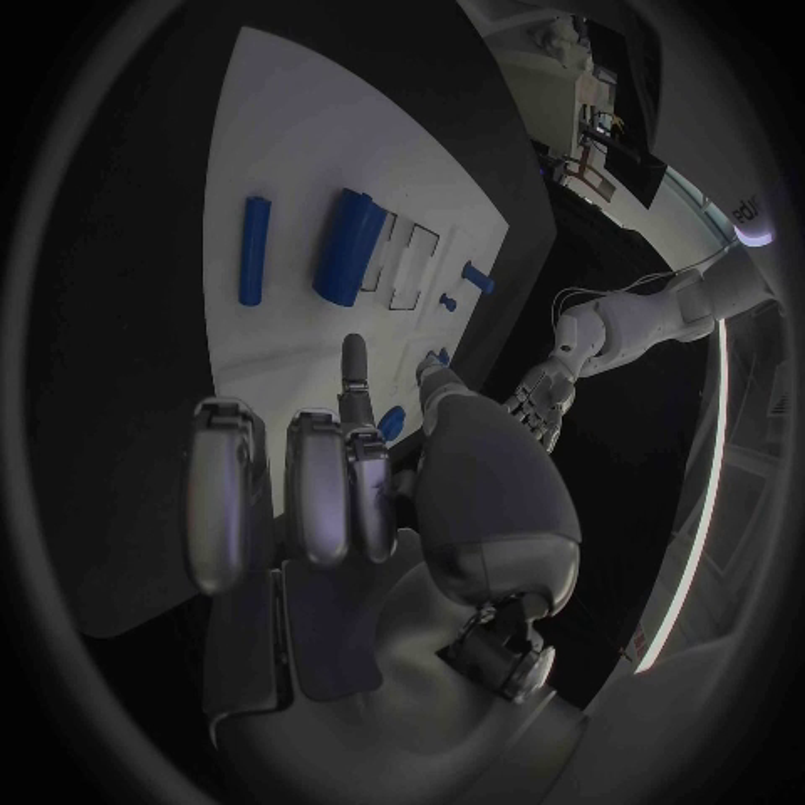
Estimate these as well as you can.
Report the longest visible dimension of the thick cylinder. Use mm. Answer in a sentence.

From one end to the other, the thick cylinder is roughly 60 millimeters.

How far does the thick cylinder lie from the point of view of this shot? Use mm. Answer in a sentence.

In camera coordinates, the thick cylinder has a depth of 128 millimeters.

